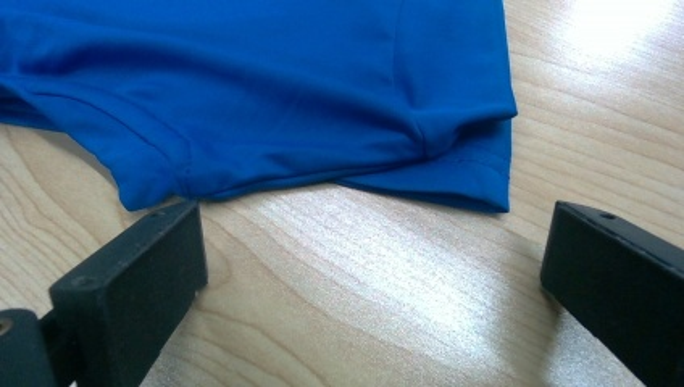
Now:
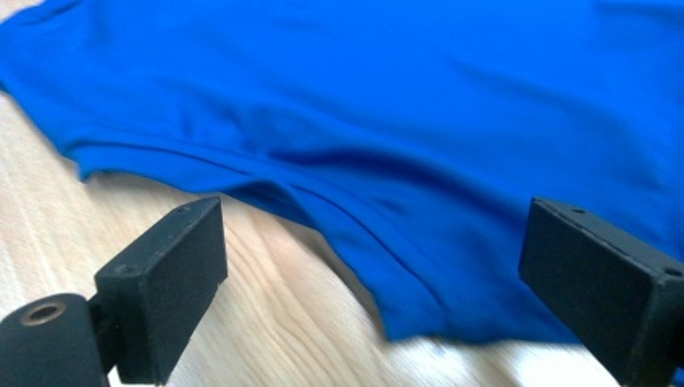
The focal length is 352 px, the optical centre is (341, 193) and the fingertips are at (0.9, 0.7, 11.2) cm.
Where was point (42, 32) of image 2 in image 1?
out of view
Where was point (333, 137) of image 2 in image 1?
[80, 37]
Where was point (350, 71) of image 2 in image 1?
out of view
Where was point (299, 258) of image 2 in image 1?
[56, 162]
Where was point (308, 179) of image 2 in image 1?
[60, 85]
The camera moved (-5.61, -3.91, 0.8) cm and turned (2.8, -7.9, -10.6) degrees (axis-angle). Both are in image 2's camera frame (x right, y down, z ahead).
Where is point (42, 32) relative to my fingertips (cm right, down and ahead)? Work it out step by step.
Match in image 1: out of view, so can't triangulate
Depth ≈ 17.3 cm
Right of the camera = (x - centre x) * depth / focal length = (42 - 341) * 17.3 / 352 = -14.7 cm
Down from the camera = (y - centre y) * depth / focal length = (32 - 193) * 17.3 / 352 = -7.9 cm
From the fingertips = (right, down, depth) - fingertips = (-14.7, -7.9, 17.3) - (0.9, 0.7, 11.2) = (-15.6, -8.6, 6.1) cm
Would closing now pinch that exact spot? no
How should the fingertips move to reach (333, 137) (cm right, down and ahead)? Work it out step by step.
Match in image 1: (80, 37)
Lens distortion: small
With the camera's turn undone = (80, 37) rotated by (-2.8, 7.9, 10.6) degrees = (180, 32)
Parallax in x = 180 - 333 = -153 px
Pixels from centre = 180 - 341 = -161 px
Depth = (focal length * move right - pixels from centre * move ahead) / parallax = (352 * (-5.61) - (-161) * 0.8) / (-153) = (-1974.72 - (-128.8)) / (-153) = -1845.92 / (-153) = 12.1 cm
Right of the camera = (x - centre x) * depth / focal length = (333 - 341) * 12.1 / 352 = -0.3 cm
Down from the camera = (y - centre y) * depth / focal length = (137 - 193) * 12.1 / 352 = -1.9 cm
From the fingertips = (right, down, depth) - fingertips = (-0.3, -1.9, 12.1) - (0.9, 0.7, 11.2) = (-1.2, -2.6, 0.9) cm
Would closing now pinch that exact spot? no
